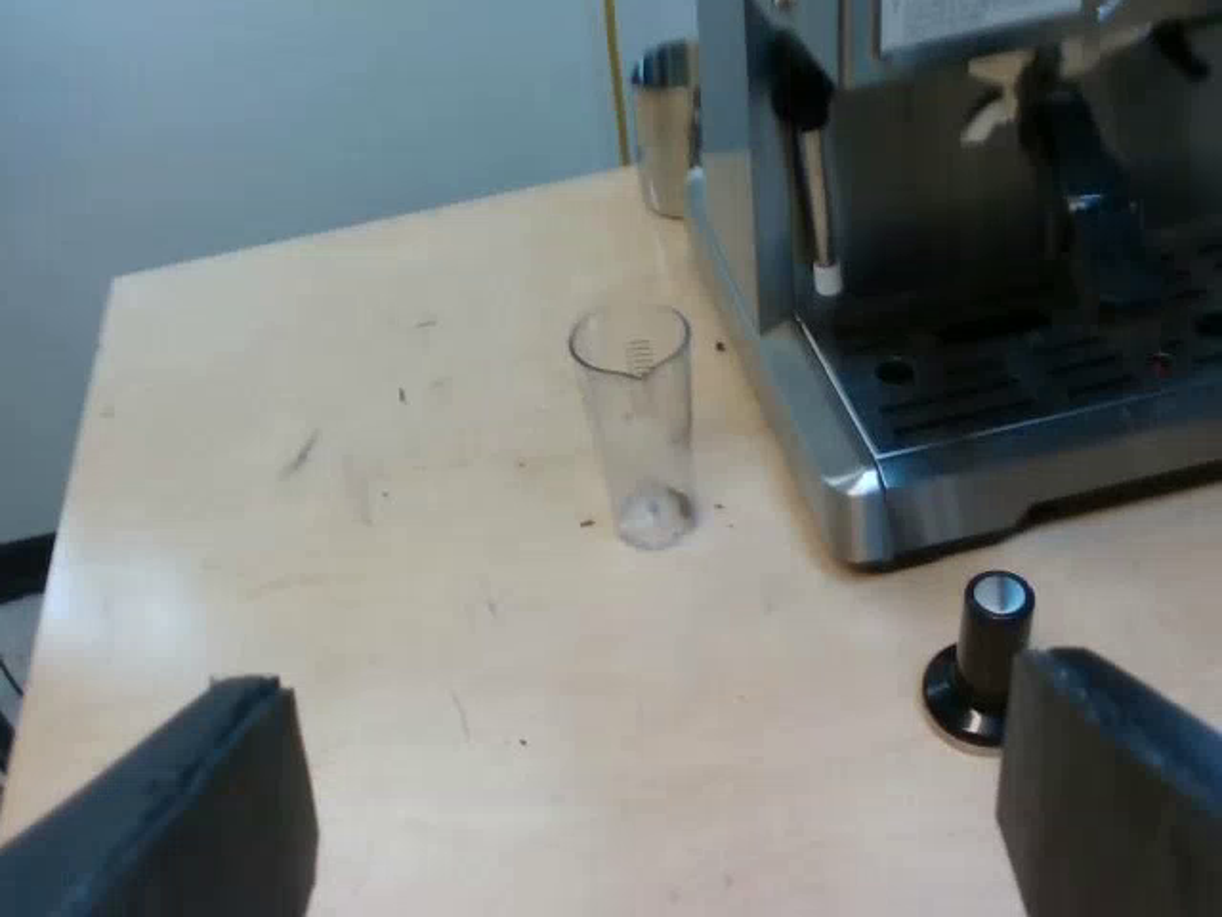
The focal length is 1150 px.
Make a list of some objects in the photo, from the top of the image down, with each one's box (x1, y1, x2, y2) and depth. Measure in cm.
silver espresso machine: [687, 0, 1222, 565]; 56.8 cm
stainless steel cup: [630, 40, 699, 218]; 75.0 cm
black coffee tamper: [922, 571, 1035, 747]; 44.7 cm

